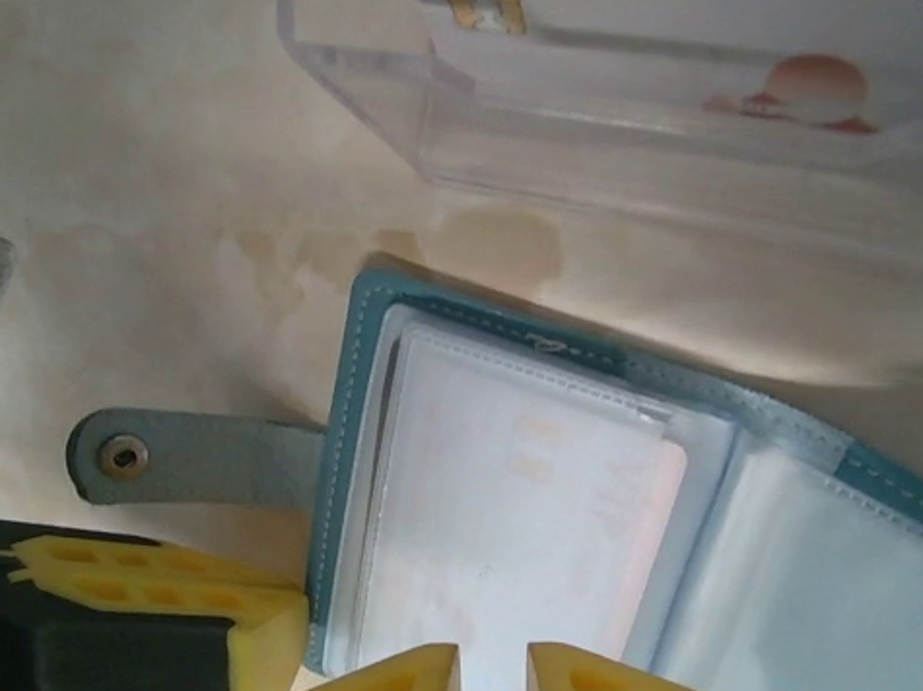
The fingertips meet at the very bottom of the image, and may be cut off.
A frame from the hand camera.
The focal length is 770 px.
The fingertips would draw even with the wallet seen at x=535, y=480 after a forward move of 2.1 inches.
